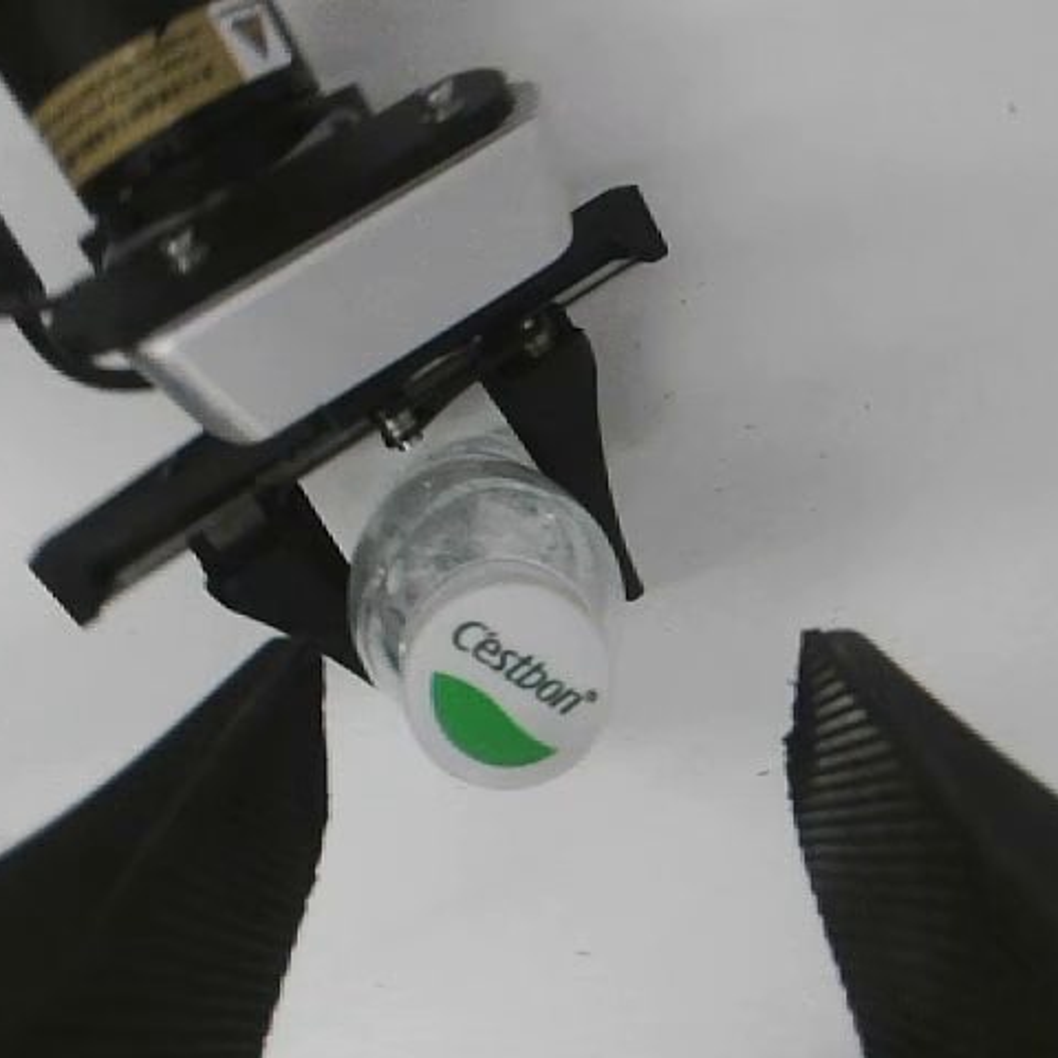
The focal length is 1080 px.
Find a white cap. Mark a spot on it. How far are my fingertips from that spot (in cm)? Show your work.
Where the fingertips would meet: pixel (568, 715), depth ≈ 12.1 cm
White cap: pixel (508, 666), depth ≈ 15.5 cm
Forward = object depth - fingertip depth = 15.5 - 12.1 = 3.4 cm
Right of the fingertips ≈ -0.9 cm
Down from the fingertips ≈ 0.0 cm
Straight-line distance = √(forward² + right² + down²) = √(3.4² + (-0.9)² + 0.0²) = 3.5 cm
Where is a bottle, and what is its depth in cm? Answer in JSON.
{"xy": [481, 600], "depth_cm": 15.4}
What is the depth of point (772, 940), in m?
0.343
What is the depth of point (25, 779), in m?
0.324
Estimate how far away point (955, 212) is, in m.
0.332
